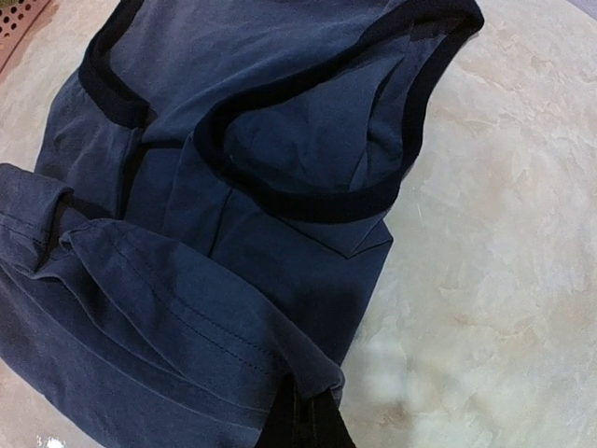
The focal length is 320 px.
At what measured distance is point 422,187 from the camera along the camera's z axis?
0.184 meters

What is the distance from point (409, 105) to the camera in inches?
7.24

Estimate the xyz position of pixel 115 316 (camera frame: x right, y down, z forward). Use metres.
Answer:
(-0.094, 0.048, 0.138)

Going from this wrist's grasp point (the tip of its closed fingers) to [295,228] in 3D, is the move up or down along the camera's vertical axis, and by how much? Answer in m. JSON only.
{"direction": "up", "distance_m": 0.050}

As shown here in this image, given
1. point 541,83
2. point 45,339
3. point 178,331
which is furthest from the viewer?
point 541,83

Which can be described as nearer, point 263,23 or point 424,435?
point 424,435

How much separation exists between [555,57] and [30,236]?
1.347ft

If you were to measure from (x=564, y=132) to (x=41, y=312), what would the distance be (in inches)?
15.77

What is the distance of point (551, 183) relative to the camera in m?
0.178

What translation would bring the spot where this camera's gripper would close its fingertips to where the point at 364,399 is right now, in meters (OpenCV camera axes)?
(0.037, 0.052, 0.073)

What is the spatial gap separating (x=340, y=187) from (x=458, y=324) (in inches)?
4.29

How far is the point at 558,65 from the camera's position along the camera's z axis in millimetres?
192

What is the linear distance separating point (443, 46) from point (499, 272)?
16.5 centimetres

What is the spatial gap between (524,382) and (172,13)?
392 millimetres

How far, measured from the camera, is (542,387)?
0.155 meters

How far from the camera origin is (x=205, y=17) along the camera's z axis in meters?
0.214

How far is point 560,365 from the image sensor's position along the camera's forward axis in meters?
0.157

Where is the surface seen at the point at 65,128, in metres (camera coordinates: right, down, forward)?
(-0.180, -0.073, 0.192)

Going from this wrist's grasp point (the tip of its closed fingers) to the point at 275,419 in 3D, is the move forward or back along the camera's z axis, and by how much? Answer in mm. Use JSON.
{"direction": "back", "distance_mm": 27}

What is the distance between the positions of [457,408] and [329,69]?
0.753 feet

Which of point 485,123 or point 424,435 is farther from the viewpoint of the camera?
point 485,123

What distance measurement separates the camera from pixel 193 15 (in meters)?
0.215

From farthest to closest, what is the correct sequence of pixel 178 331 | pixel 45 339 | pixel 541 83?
pixel 541 83 → pixel 45 339 → pixel 178 331

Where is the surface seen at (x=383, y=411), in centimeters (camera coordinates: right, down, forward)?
(5.0, 11.3, 16.4)

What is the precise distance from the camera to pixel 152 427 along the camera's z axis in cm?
14.1

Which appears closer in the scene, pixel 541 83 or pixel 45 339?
pixel 45 339

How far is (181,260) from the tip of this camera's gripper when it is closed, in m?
0.073
